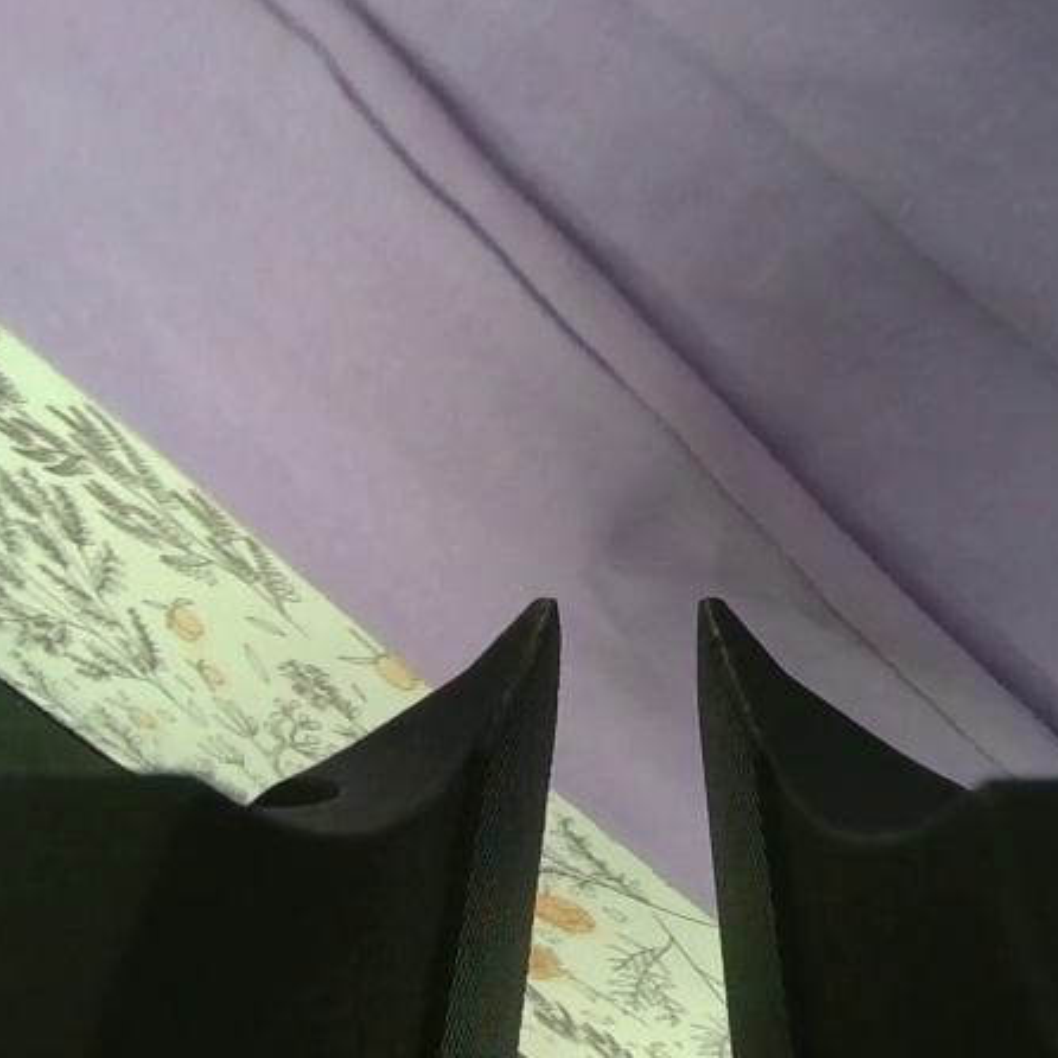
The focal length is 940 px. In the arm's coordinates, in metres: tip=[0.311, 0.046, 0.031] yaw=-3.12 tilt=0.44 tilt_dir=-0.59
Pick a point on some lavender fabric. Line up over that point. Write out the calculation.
Lavender fabric: pixel (900, 285)
Going straight down, the gripper lands at: (660, 558)
Gap right in the picture ≈ 0.032 m
Gap up in the picture ≈ 0.055 m
Picture right, in the arm's axes = (cos(yaw), sin(yaw)) = (cos(-3.12), sin(-3.12)) = (-1.000, -0.022)
Picture up, in the arm's axes = (-sin(yaw), cos(yaw)) = (0.022, -1.000)
Move = gap right * picture right + gap up * picture up = 0.032 * (-1.000, -0.022) + 0.055 * (0.022, -1.000) = (-0.031, -0.056) m
Target = tip + move = (0.311, 0.046) + (-0.031, -0.056) = (0.280, -0.010) m
Length of the move = sqrt((-0.031)^2 + (-0.056)^2) = 0.064 m
Lined up before moving (within 0.02 m)? 0.064 >= 0.02, so no
